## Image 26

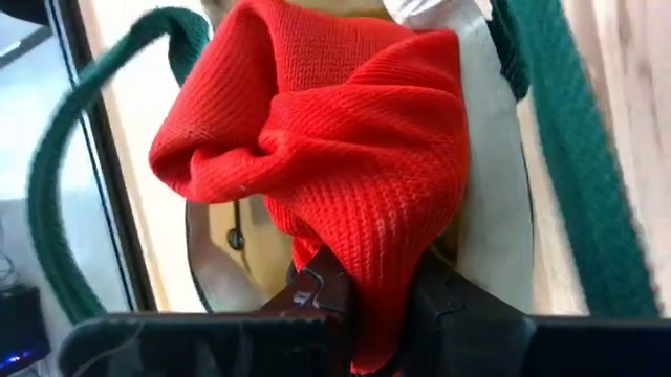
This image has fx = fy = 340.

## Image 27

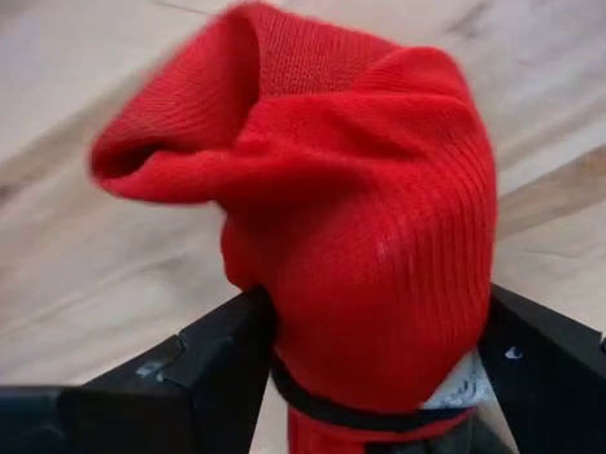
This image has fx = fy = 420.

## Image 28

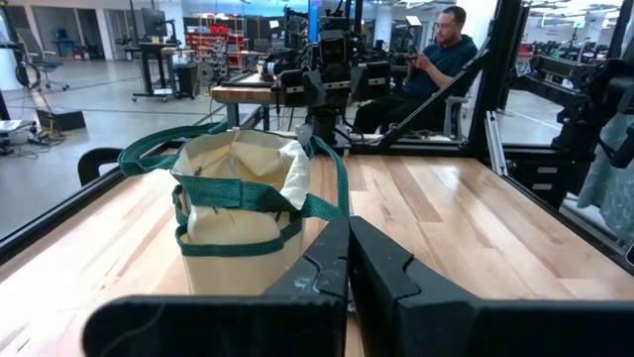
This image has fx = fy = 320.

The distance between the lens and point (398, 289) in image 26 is 2.9 in.
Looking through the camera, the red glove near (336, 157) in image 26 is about 3.3 in away.
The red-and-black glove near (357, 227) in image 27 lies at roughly 3.1 in from the camera.
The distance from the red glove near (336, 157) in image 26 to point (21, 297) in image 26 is 131.0 in.
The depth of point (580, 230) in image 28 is 18.6 in.
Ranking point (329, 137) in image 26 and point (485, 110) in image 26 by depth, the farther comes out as point (485, 110) in image 26.
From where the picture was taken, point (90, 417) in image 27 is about 1.5 in away.
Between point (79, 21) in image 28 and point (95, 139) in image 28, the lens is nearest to point (95, 139) in image 28.
